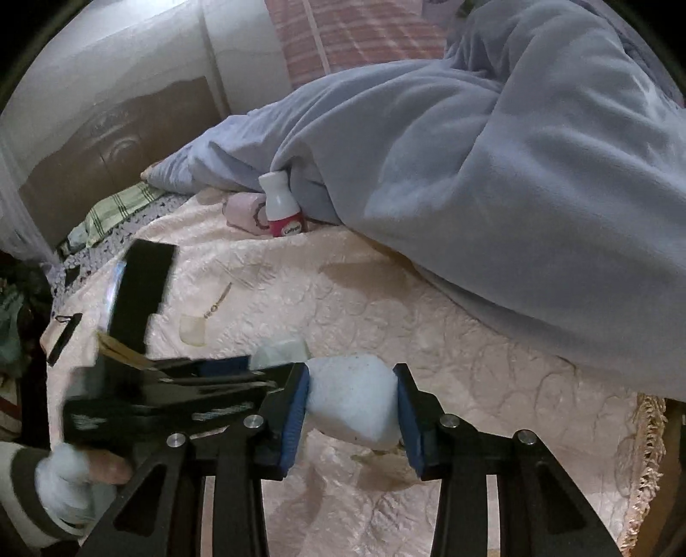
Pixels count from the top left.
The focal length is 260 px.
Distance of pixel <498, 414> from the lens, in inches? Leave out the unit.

5.5

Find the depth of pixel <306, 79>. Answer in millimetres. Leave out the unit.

1060

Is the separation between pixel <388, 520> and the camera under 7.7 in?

yep

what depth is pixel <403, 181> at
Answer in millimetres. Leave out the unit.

158

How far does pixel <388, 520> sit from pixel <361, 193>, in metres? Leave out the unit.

0.240

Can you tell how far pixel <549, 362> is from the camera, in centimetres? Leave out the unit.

13.1

